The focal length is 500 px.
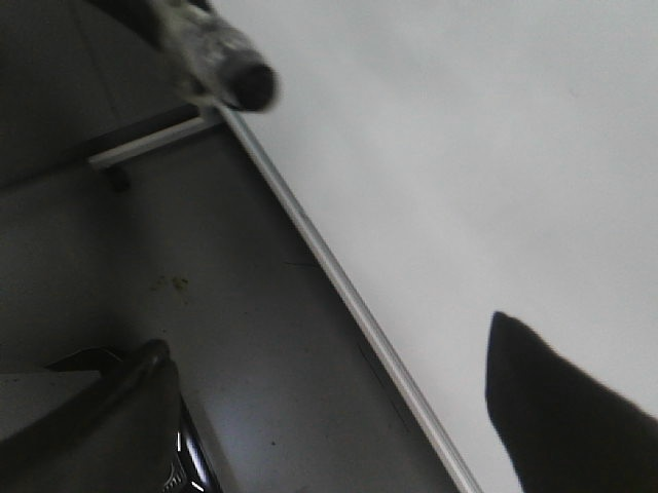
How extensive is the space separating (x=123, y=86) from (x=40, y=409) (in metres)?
0.651

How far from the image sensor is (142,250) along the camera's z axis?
114.7cm

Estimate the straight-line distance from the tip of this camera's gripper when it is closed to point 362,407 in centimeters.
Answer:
99.1

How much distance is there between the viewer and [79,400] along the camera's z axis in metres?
0.086

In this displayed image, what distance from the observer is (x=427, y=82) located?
35.8cm

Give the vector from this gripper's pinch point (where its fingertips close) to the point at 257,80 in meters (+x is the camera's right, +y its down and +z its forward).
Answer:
(-0.023, -0.078, 0.035)

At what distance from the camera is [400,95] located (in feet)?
1.226

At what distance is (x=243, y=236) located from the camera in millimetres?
1192

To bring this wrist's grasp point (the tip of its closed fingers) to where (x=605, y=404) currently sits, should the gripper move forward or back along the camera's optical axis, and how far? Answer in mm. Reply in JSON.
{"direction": "back", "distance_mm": 37}

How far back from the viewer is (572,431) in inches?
3.14

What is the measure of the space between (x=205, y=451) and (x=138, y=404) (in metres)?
0.982

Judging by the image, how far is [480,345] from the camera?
1.152 ft

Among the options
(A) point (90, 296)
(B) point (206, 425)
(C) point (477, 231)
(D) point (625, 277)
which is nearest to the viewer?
(D) point (625, 277)

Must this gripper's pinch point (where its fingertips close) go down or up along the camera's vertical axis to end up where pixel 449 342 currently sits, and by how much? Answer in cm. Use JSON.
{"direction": "down", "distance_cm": 4.6}

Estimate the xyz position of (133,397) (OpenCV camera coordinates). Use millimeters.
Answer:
(-34, 29, 90)

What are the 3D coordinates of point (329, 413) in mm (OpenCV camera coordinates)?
(8, 365, 1037)

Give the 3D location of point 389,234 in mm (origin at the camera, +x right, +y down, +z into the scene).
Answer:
(49, 0, 393)

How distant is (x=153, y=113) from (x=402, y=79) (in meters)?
0.911

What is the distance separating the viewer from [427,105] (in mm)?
360

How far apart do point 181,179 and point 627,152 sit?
3.590 feet

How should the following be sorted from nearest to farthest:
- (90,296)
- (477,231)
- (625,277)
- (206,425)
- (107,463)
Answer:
(107,463), (625,277), (477,231), (206,425), (90,296)

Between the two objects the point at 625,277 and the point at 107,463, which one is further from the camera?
the point at 625,277

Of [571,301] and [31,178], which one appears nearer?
[571,301]

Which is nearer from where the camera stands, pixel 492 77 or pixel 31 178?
pixel 492 77

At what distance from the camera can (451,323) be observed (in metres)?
0.364

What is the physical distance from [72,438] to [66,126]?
3.692ft

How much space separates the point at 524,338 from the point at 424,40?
11.73 inches
